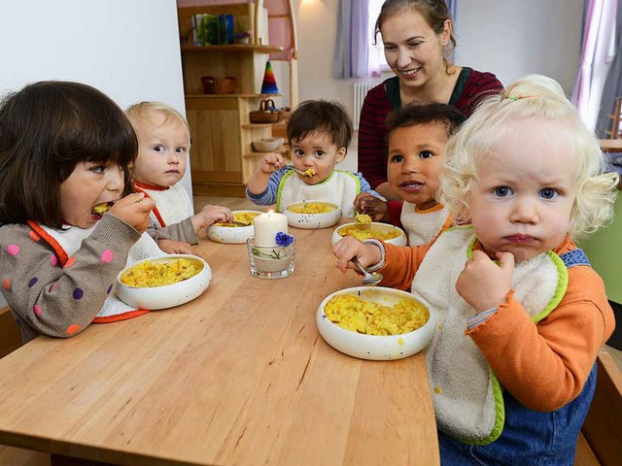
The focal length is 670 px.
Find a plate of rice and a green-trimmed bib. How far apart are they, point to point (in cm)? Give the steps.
Plate of rice: pixel (375, 323), depth: about 96.7 cm
Green-trimmed bib: pixel (457, 350), depth: about 102.1 cm
Difference in the image plane: about 13.8 cm
Depth difference = 102.1 - 96.7 = 5.4 cm
Distance = sqrt(difference in the image plane^2 + depth difference^2) = sqrt(13.8^2 + 5.4^2) = 14.8 cm
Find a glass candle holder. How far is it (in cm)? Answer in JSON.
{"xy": [271, 259], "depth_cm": 118.9}
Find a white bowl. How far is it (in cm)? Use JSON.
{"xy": [375, 341], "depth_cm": 90.7}
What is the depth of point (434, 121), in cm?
135.9
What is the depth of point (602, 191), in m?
0.967
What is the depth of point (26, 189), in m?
1.047
